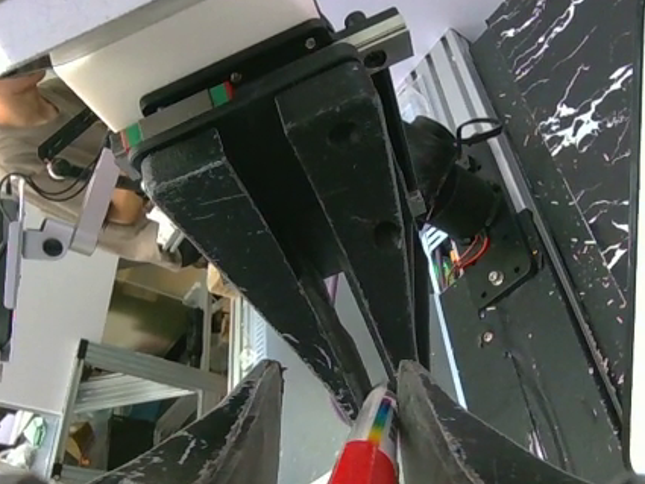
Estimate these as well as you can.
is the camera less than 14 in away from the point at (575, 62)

Nope

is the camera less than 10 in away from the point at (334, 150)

Yep

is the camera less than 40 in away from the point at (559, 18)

Yep

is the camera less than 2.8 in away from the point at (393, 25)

Nope

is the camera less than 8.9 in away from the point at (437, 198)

Nope

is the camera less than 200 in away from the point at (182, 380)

Yep

